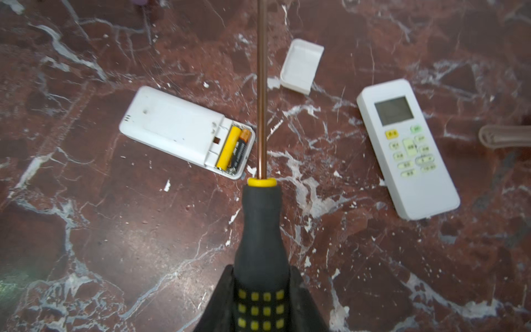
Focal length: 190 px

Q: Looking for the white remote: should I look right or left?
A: Left.
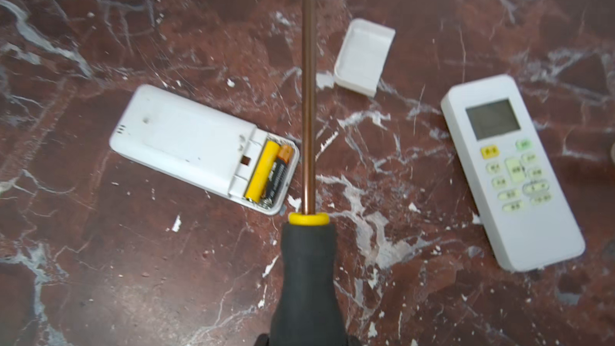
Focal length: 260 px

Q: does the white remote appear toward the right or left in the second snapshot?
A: Left.
